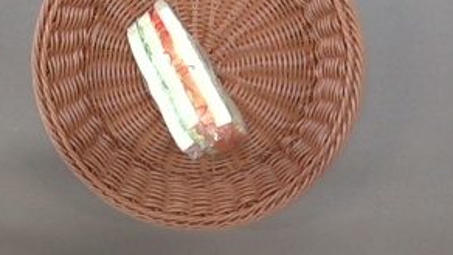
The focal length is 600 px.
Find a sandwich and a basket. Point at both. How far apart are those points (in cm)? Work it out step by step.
Sandwich: at (186, 81), depth ≈ 49.1 cm
Basket: at (301, 139), depth ≈ 57.0 cm
Offset in the image plane ≈ 11.5 cm
Depth offset = 57.0 − 49.1 = 7.9 cm
Straight-line distance = √(offset in the image plane² + depth offset²) = √(11.5² + 7.9²) = 14.0 cm
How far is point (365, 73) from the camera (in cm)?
52.7
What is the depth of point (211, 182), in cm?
58.8
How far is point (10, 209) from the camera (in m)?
0.625
